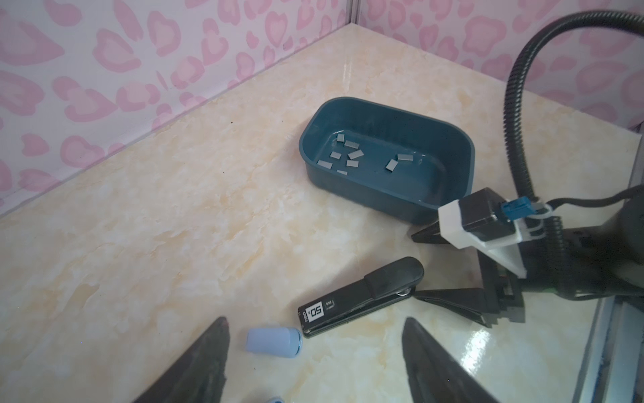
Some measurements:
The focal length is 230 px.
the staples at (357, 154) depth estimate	15.9in.
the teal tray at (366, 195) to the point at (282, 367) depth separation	2.7in.
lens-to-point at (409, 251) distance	12.5in.
